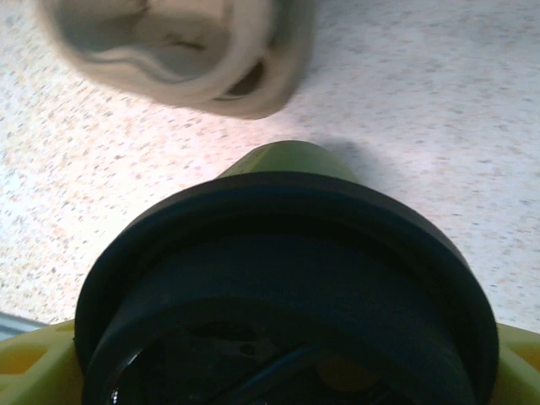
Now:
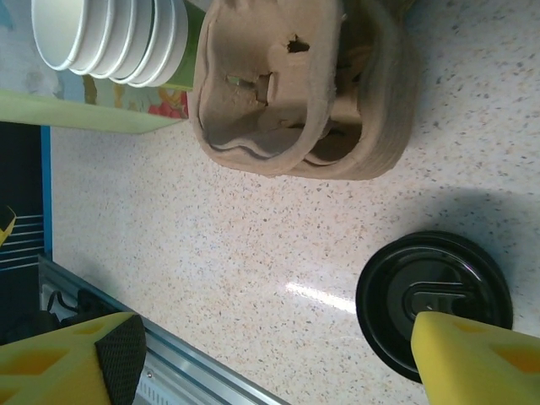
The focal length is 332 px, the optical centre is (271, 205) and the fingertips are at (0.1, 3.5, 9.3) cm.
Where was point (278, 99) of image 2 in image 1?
[167, 5]
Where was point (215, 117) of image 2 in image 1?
[77, 8]
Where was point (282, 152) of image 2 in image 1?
[197, 77]
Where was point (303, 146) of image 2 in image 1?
[229, 75]
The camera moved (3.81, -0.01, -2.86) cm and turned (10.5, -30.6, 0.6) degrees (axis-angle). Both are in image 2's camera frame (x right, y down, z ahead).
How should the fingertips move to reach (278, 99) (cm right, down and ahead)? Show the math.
Match in image 1: (167, 5)
Lens distortion: small
With the camera's turn undone = (167, 5) rotated by (-10.5, 30.6, -0.6) degrees = (349, 84)
Shift in x = 349 - 278 = 71 px
Pixels from centre = 349 - 271 = 78 px
Depth = (focal length * move right - pixels from centre * move ahead) / shift = (332 * 3.81 - 78 * (-2.86)) / 71 = (1264.92 - (-223.08)) / 71 = 1488 / 71 = 21.0 cm
Right of the camera = (x - centre x) * depth / focal length = (278 - 271) * 21.0 / 332 = 0.4 cm
Down from the camera = (y - centre y) * depth / focal length = (99 - 205) * 21.0 / 332 = -6.7 cm
Offset = (right, down, depth) - fingertips = (0.4, -6.7, 21.0) - (0.1, 3.5, 9.3) = (0.3, -10.2, 11.7) cm
Between the fingers? no
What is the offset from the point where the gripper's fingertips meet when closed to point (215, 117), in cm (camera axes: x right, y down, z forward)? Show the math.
Match in image 1: (77, 8)
Lens distortion: small
With the camera's turn undone = (77, 8) rotated by (-10.5, 30.6, -0.6) degrees = (278, 104)
Shift in x = 278 - 215 = 63 px
Pixels from centre = 278 - 271 = 7 px
Depth = (focal length * move right - pixels from centre * move ahead) / shift = (332 * 3.81 - 7 * (-2.86)) / 63 = (1264.92 - (-20.02)) / 63 = 1284.94 / 63 = 20.4 cm
Right of the camera = (x - centre x) * depth / focal length = (215 - 271) * 20.4 / 332 = -3.4 cm
Down from the camera = (y - centre y) * depth / focal length = (117 - 205) * 20.4 / 332 = -5.4 cm
Offset = (right, down, depth) - fingertips = (-3.4, -5.4, 20.4) - (0.1, 3.5, 9.3) = (-3.5, -8.9, 11.1) cm
Between the fingers? no
